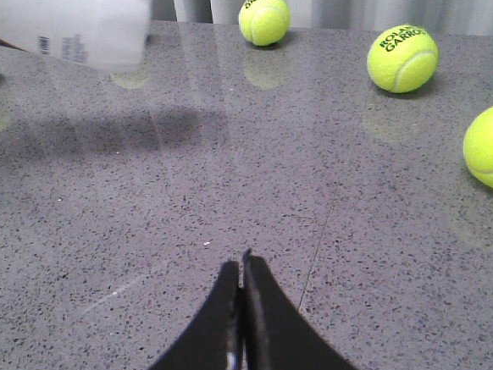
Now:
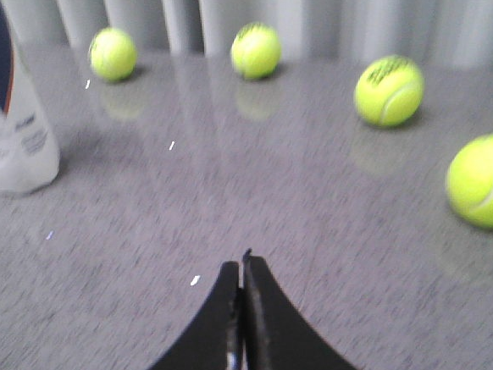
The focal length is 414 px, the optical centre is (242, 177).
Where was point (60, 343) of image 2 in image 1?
[73, 302]
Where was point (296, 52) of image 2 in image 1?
[306, 20]
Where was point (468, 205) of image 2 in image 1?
[486, 169]
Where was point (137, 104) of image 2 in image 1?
[144, 72]
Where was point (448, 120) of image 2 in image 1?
[463, 88]
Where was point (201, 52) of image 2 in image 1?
[208, 23]
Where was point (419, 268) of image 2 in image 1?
[434, 233]
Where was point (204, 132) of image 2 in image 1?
[212, 100]
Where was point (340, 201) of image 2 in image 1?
[353, 168]
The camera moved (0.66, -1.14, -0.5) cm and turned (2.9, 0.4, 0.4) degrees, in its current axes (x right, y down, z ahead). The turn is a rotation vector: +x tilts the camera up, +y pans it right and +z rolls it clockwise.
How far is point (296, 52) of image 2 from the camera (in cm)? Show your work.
Same point in image 1: (306, 20)
Lens distortion: small
Without the rotation = (306, 20) rotated by (-2.9, -0.4, -0.4) degrees = (301, 43)
Disparity in y = 43 - 52 = -9 px, too small to triangulate
Estimated depth ≈ 61.4 cm
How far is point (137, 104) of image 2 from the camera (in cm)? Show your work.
Same point in image 1: (144, 72)
Lens distortion: small
Without the rotation = (144, 72) rotated by (-2.9, -0.4, -0.4) degrees = (141, 95)
Disparity in y = 95 - 104 = -9 px, too small to triangulate
Estimated depth ≈ 56.4 cm
